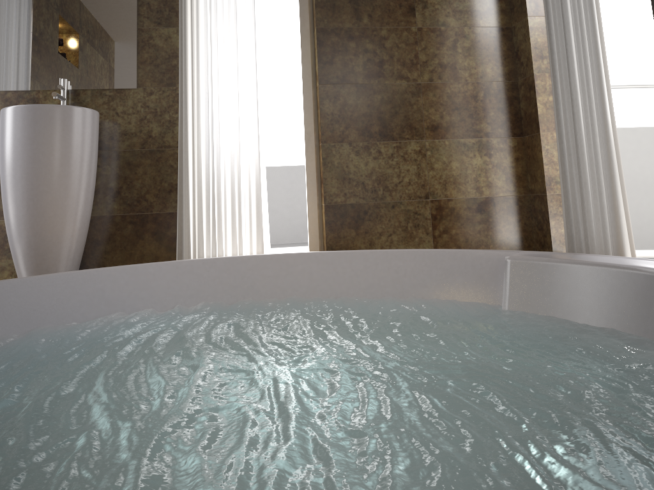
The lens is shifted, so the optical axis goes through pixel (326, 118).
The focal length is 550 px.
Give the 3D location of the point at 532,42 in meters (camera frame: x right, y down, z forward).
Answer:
(1.24, -0.46, 3.32)

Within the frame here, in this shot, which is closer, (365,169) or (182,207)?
(182,207)

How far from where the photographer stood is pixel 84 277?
5.15 ft

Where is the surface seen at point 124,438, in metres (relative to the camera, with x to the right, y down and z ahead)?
(-0.26, 0.41, 0.70)

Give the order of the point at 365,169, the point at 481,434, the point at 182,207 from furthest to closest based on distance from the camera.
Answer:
1. the point at 365,169
2. the point at 182,207
3. the point at 481,434

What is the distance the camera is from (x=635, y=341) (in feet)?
3.51

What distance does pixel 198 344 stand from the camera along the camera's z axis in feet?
3.88

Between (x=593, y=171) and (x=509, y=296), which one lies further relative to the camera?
(x=593, y=171)

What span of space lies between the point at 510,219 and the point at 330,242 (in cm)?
111

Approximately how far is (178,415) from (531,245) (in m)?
2.96

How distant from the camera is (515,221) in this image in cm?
334

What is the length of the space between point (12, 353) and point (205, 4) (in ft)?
7.87

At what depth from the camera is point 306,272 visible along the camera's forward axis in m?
1.77

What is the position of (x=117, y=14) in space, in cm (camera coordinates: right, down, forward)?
(-122, -60, 321)

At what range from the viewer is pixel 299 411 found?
76 centimetres

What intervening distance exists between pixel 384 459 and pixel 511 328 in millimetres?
672

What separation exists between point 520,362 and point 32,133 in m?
2.44

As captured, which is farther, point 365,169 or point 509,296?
point 365,169

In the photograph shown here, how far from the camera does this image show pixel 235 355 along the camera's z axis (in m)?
1.09

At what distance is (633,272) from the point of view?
1152 mm

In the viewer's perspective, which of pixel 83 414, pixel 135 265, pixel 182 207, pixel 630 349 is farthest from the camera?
pixel 182 207

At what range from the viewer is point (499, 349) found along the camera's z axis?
1.06 metres

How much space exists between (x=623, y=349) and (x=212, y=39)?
107 inches
